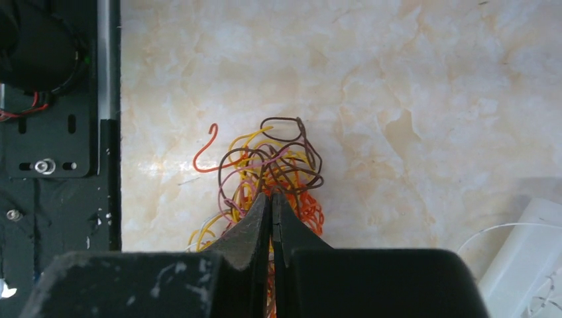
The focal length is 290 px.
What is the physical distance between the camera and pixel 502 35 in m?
0.247

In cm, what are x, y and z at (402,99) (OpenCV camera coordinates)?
(10.5, -5.3, 24.7)

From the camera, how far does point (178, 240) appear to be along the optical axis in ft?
0.807

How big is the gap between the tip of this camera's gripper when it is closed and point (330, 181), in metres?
0.108

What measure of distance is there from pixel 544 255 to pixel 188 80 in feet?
1.003

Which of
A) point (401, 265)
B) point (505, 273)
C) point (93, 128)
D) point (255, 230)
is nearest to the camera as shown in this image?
point (401, 265)

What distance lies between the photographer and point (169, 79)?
0.807 ft

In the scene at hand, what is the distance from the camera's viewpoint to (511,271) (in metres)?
0.211

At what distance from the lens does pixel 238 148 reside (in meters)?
0.246

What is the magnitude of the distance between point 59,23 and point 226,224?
207 millimetres

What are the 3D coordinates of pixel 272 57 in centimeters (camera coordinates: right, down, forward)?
(-0.7, -8.9, 24.6)

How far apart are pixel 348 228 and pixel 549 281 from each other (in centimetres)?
15.5

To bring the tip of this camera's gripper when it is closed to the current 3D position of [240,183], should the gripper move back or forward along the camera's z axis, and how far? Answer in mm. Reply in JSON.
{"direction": "forward", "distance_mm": 97}

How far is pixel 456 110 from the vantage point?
0.247 meters

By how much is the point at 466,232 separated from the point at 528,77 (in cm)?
14.6

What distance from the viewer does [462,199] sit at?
24.7 centimetres

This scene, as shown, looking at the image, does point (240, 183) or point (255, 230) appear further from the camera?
point (240, 183)

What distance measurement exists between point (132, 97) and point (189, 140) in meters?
0.063

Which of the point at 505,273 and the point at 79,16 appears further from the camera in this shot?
the point at 79,16

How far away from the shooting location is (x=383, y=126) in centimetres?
24.7

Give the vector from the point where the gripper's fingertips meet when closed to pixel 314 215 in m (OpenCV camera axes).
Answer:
(0.032, 0.025, 0.089)

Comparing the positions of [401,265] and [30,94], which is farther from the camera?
[30,94]

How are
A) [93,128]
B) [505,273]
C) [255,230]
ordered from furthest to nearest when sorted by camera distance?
[93,128]
[505,273]
[255,230]

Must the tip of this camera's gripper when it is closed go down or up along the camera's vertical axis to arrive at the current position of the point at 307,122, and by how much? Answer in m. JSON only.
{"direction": "up", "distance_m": 0.054}

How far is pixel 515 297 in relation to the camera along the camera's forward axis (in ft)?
0.672

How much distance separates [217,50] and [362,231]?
0.200 metres

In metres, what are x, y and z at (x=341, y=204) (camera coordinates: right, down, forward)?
(0.052, 0.037, 0.246)
